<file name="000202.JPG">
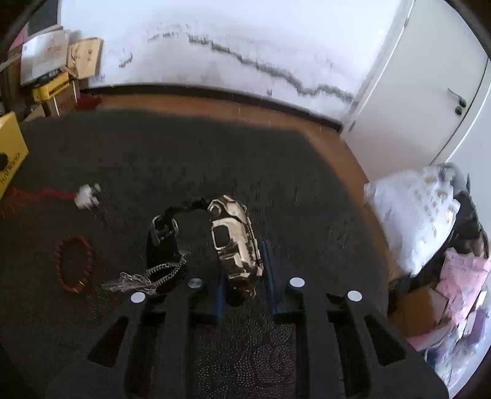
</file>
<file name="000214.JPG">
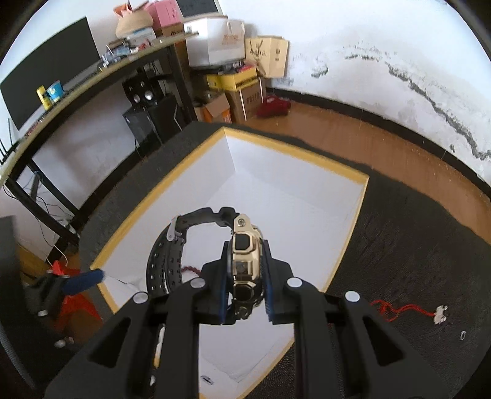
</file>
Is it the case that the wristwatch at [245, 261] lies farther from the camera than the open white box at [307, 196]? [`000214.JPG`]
no
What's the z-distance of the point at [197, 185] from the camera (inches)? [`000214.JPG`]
11.8 inches
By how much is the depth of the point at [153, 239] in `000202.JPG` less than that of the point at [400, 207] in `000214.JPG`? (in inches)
4.2 inches
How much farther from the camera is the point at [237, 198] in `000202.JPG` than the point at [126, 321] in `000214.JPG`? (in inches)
6.8 inches
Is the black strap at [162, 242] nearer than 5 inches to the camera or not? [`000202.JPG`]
no
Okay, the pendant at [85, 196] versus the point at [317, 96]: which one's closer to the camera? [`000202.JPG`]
the pendant at [85, 196]
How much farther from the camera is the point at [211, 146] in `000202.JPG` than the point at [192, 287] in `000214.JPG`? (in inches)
7.7 inches
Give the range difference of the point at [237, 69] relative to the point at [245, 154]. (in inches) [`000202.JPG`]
34.0 inches
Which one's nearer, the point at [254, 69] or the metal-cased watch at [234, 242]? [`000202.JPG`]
the metal-cased watch at [234, 242]
